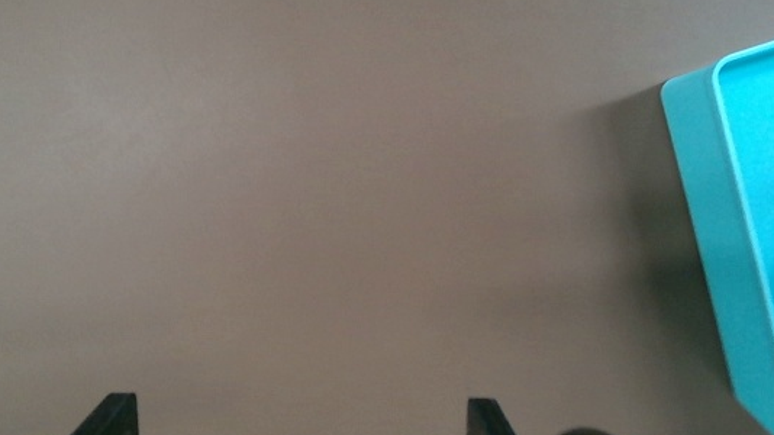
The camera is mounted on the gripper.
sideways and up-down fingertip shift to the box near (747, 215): 30 cm to the right; 3 cm up
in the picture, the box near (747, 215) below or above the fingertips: above
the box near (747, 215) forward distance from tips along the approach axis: 23 cm
